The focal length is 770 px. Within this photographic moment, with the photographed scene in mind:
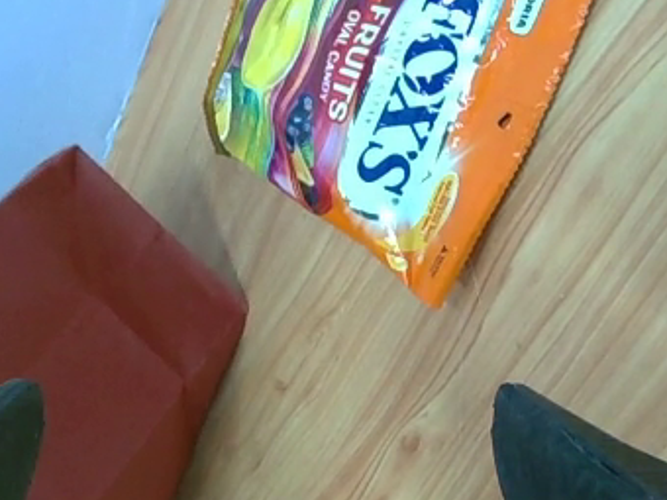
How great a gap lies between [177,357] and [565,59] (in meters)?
0.205

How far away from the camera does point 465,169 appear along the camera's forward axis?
264 millimetres

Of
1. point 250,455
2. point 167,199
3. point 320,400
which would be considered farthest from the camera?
point 167,199

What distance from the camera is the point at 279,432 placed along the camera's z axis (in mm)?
338

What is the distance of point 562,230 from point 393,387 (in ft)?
0.290

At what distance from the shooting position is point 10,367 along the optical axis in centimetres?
29.9

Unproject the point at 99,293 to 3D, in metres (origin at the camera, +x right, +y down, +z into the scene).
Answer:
(-0.104, 0.019, 0.332)

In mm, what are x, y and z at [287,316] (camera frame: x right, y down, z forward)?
(-21, 30, 344)

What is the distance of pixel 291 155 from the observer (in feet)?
1.022

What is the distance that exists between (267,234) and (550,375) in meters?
0.168

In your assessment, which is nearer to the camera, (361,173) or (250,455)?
(361,173)

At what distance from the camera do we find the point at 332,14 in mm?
297

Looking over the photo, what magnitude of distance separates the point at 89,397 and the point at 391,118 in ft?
0.556

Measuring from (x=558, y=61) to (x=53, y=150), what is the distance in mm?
366

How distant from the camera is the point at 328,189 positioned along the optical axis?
0.292 m

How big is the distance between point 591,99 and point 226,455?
0.769ft

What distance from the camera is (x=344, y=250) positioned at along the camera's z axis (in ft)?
1.056

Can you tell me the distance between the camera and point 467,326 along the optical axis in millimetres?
266

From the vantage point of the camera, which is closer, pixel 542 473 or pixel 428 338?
pixel 542 473

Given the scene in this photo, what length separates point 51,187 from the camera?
33.3 cm

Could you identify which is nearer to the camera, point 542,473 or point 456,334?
point 542,473

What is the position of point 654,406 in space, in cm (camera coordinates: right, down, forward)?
(8.8, 4.3, 21.2)

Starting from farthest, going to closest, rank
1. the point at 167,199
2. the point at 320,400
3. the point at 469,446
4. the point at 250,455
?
the point at 167,199
the point at 250,455
the point at 320,400
the point at 469,446
